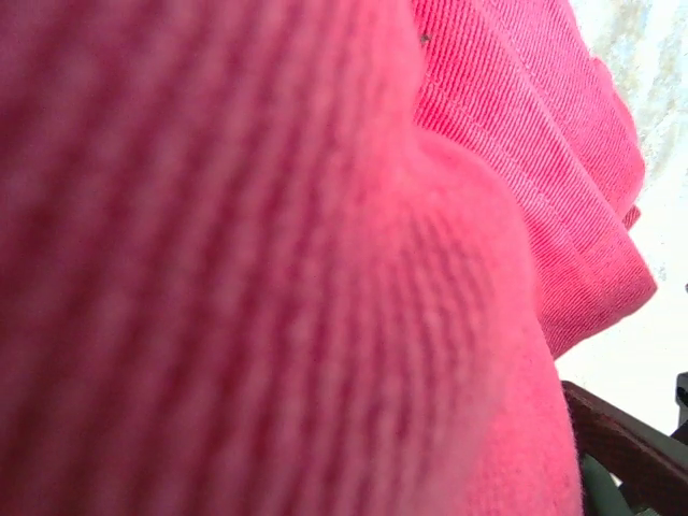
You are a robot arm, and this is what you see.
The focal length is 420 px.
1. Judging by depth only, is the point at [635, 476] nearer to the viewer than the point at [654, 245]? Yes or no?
yes
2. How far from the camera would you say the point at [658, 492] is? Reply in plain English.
The estimated depth of the point at [658, 492] from the camera is 6.2 centimetres.
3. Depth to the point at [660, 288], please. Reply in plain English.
The depth at the point at [660, 288] is 24.0 centimetres.
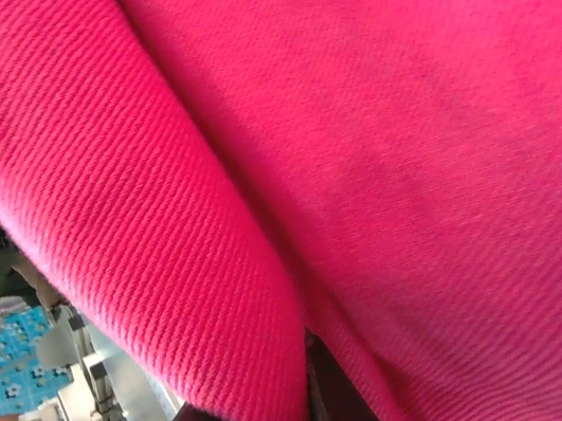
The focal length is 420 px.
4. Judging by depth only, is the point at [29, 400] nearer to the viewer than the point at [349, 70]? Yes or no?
no
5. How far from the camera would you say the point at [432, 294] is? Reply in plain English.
The estimated depth of the point at [432, 294] from the camera is 8.7 centimetres.
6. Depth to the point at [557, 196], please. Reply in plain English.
The depth at the point at [557, 196] is 6.8 centimetres.
